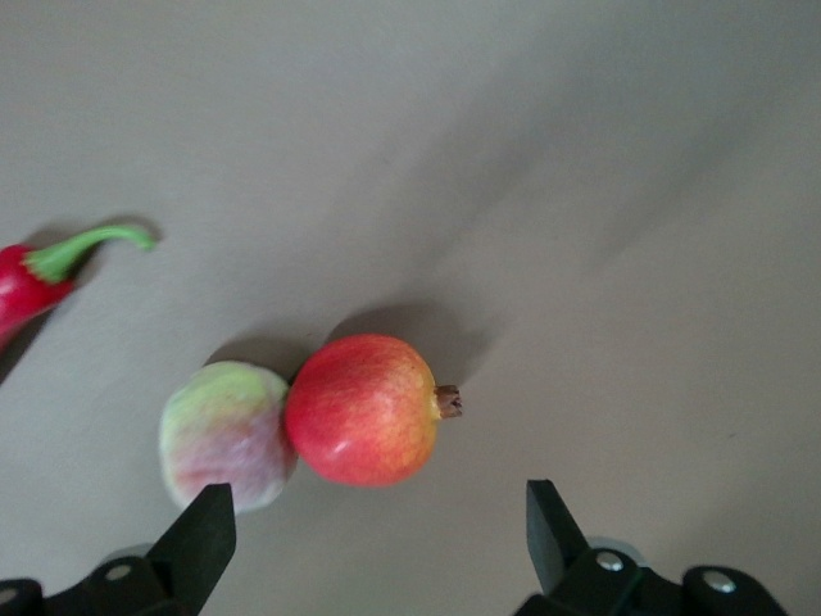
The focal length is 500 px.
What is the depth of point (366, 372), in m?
0.22
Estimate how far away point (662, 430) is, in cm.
31.7
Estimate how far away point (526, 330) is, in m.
0.29
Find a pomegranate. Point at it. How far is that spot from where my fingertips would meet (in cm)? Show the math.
Where the fingertips would meet: pixel (381, 490), depth ≈ 16.4 cm
Pomegranate: pixel (363, 407), depth ≈ 21.5 cm
Forward = object depth - fingertip depth = 21.5 - 16.4 = 5.1 cm
Right of the fingertips ≈ -1.1 cm
Down from the fingertips ≈ -1.8 cm
Total distance = √(forward² + right² + down²) = √(5.1² + (-1.1)² + (-1.8)²) = 5.5 cm
